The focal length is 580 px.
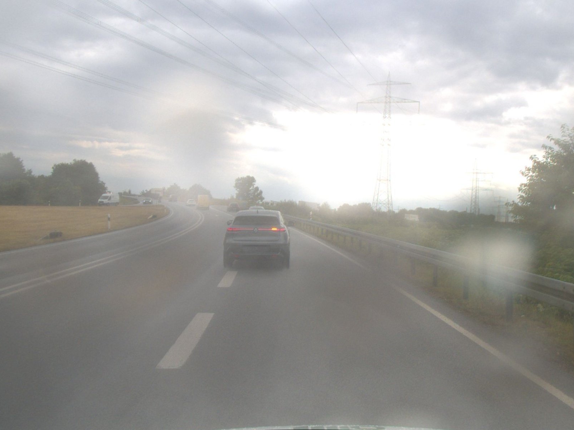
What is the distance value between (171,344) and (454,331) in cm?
353

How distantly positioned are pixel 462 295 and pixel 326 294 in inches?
99.9

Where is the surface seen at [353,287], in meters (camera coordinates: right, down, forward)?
(1.35, 1.41, 11.74)

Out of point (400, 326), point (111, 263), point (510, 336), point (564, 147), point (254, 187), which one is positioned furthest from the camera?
point (111, 263)

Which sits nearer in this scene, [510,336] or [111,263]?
[510,336]

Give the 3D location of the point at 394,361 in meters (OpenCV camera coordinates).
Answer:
(1.11, 1.45, 5.98)

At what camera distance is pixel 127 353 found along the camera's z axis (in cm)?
641

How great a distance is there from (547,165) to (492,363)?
38.5ft

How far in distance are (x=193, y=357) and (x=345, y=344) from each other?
176 cm

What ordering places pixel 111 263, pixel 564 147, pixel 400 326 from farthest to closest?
pixel 111 263 → pixel 564 147 → pixel 400 326

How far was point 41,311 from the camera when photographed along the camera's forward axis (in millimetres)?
9039

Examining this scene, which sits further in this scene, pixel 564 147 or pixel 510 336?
pixel 564 147

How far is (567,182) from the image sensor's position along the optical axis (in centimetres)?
1419

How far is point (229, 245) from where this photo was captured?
14088mm

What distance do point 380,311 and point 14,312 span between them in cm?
562

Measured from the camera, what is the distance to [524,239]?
17584 millimetres

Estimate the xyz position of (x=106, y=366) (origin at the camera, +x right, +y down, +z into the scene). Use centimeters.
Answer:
(-185, 148, 603)

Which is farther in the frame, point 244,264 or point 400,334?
point 244,264

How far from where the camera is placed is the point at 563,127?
16012 mm

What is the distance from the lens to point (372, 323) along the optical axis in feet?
26.4

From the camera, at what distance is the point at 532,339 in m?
7.03

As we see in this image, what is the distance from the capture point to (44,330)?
25.1ft

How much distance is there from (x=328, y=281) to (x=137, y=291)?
14.1ft
